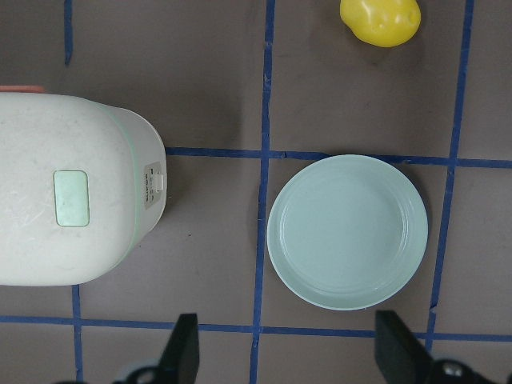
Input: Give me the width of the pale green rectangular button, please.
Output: About 2.6 cm.
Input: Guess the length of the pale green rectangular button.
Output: About 4.4 cm.
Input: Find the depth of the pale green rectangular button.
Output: About 29.1 cm.
